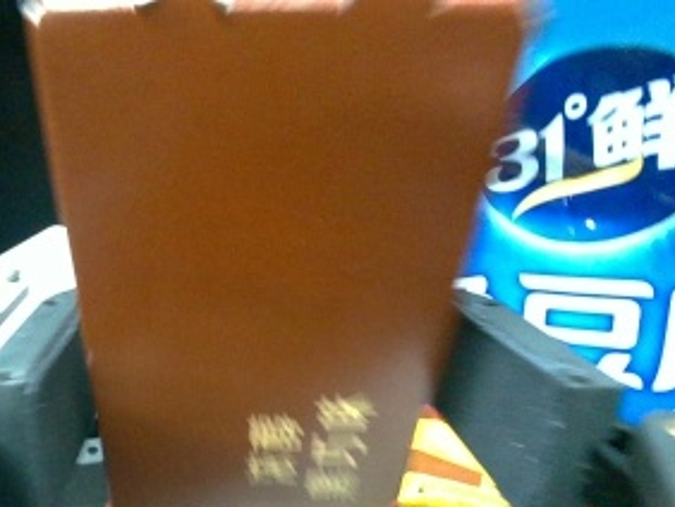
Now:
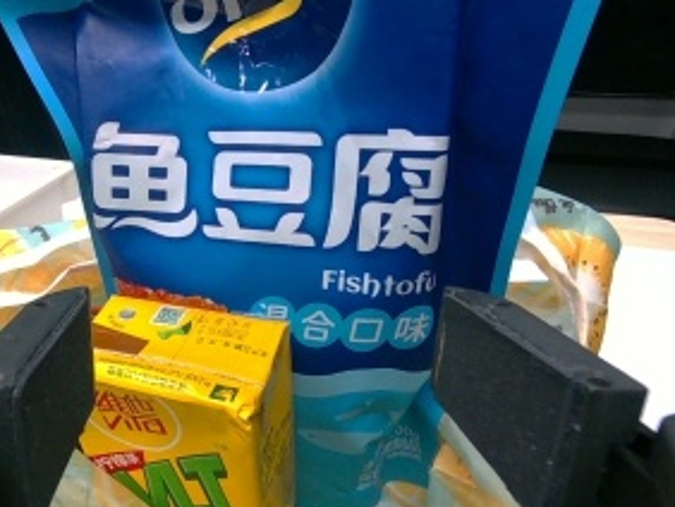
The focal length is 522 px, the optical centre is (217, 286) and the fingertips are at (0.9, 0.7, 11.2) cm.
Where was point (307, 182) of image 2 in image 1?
[634, 328]
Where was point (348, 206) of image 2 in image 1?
out of view
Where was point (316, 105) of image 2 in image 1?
[648, 260]
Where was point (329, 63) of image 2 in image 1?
[668, 225]
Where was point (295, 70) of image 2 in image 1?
[623, 226]
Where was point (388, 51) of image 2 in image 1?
out of view
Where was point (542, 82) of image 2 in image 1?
out of view
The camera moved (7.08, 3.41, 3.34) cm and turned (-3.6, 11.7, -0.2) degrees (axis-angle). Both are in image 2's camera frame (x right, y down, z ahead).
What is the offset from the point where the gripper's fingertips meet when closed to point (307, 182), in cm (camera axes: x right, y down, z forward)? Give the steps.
Same point in image 1: (634, 328)
Lens distortion: small
Without the rotation = (634, 328) rotated by (3.6, -11.7, 0.2) degrees = (481, 293)
Disparity in x = 481 − 307 = 174 px
Pixels from centre = 481 − 217 = 264 px
Depth = (focal length × move right − pixels from centre × move ahead) / disparity = (522 × 7.08 − 264 × 3.34) / 174 = (3695.76 − 881.76) / 174 = 2814 / 174 = 16.2 cm
Right of the camera = (x − centre x) × depth / focal length = (307 − 217) × 16.2 / 522 = 2.8 cm
Down from the camera = (y − centre y) × depth / focal length = (182 − 286) × 16.2 / 522 = -3.2 cm
From the fingertips = (right, down, depth) − fingertips = (2.8, -3.2, 16.2) − (0.9, 0.7, 11.2) = (1.9, -3.9, 5.0) cm
Between the fingers? no
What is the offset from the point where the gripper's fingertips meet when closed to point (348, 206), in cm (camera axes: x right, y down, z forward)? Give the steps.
Same point in image 1: out of view, so can't triangulate
Depth ≈ 15.5 cm
Right of the camera = (x − centre x) × depth / focal length = (348 − 217) × 15.5 / 522 = 3.9 cm
Down from the camera = (y − centre y) × depth / focal length = (206 − 286) × 15.5 / 522 = -2.4 cm
From the fingertips = (right, down, depth) − fingertips = (3.9, -2.4, 15.5) − (0.9, 0.7, 11.2) = (3.0, -3.1, 4.3) cm
Between the fingers? no
